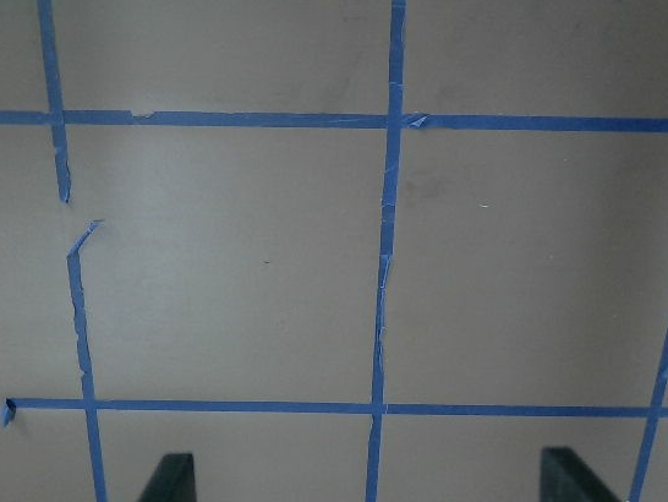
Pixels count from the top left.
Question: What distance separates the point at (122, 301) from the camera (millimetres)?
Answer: 446

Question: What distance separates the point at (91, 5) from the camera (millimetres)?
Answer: 383

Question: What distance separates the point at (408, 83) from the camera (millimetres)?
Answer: 403

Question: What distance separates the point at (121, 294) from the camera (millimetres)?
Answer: 444

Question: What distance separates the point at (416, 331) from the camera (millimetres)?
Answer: 460

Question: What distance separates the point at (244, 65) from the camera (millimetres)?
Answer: 397

